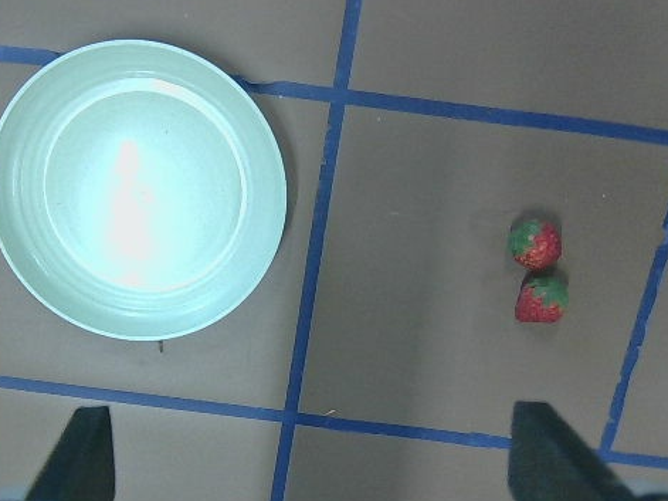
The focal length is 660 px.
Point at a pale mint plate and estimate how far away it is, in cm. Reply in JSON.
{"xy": [135, 175], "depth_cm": 44.7}
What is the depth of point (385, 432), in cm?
49.8
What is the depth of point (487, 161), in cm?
44.6
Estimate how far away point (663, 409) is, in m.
0.49
